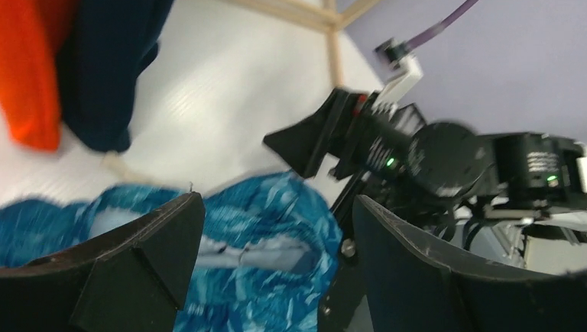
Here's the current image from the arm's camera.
Q1. The surface at (235, 96) closer than 0.7 meters to the lens? Return a boolean.
A1. true

Q2. What's the 3D distance the surface at (432, 202) to the surface at (296, 282) (m)?
A2. 0.220 meters

Q3. Estimate the camera's range to the surface at (384, 15). Measure in m.
A3. 0.677 meters

Q4. Where along the depth axis is the surface at (489, 100), counting from the camera (m)?
A4. 0.687 meters

